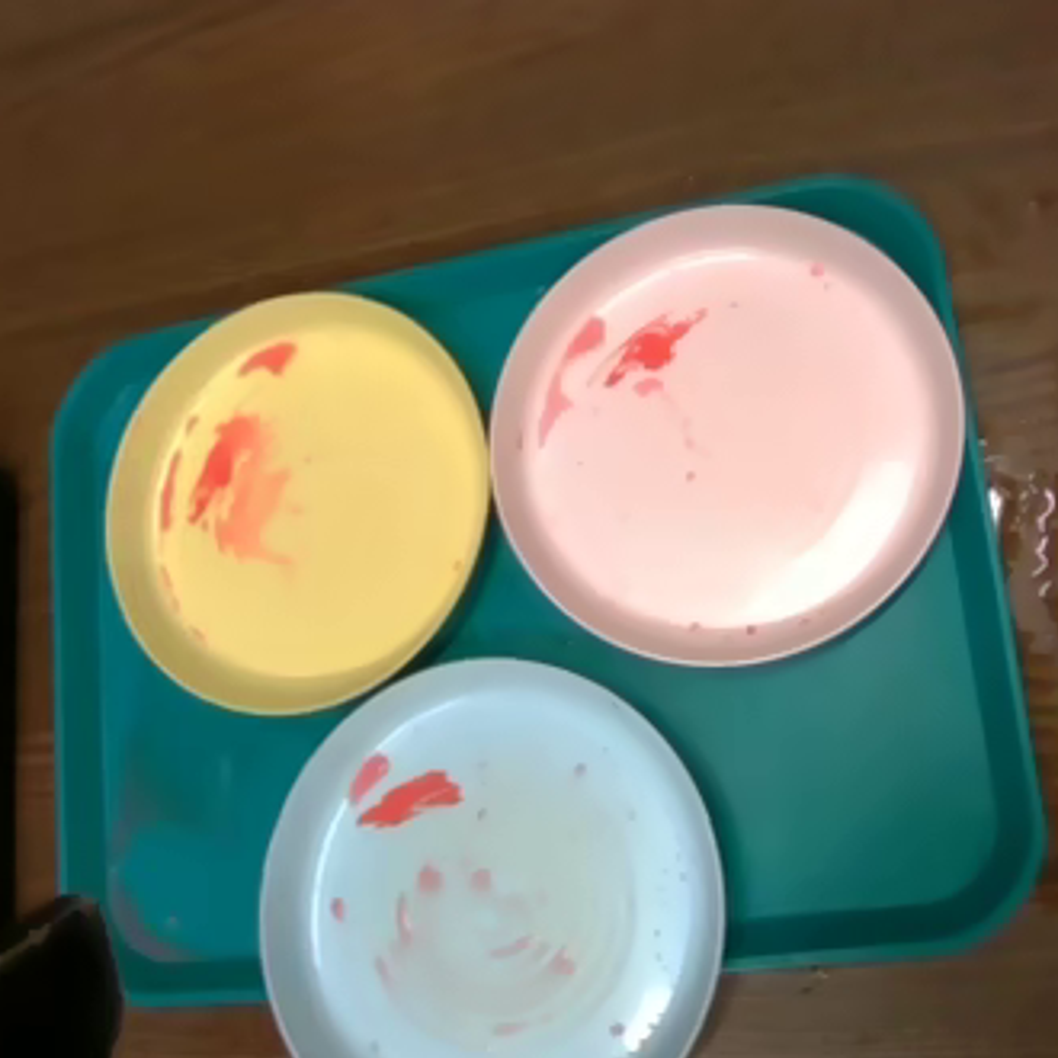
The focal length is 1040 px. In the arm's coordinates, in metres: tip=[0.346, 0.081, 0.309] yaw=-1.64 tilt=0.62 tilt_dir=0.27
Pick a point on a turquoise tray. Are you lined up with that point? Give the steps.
Turquoise tray: at (876, 787)
Where the gripper would land, going straight down: (801, 784)
Error right in the image ≈ 0.028 m
Error up in the image ≈ -0.001 m
Image right, in the arm's axes = (cos(yaw), sin(yaw)) = (cos(-1.64), sin(-1.64)) = (-0.069, -0.998)
Image up, in the arm's axes = (-sin(yaw), cos(yaw)) = (0.998, -0.069)
Move = error right × image right + error up × image up = 0.028 × (-0.069, -0.998) + (-0.001) × (0.998, -0.069) = (-0.003, -0.028) m
New position = tip + move = (0.346, 0.081) + (-0.003, -0.028) = (0.343, 0.053) m
Distance to move = √((-0.003)² + (-0.028)²) = 0.028 m
Lined up (within 0.02 m)? 0.028 ≥ 0.02, so no
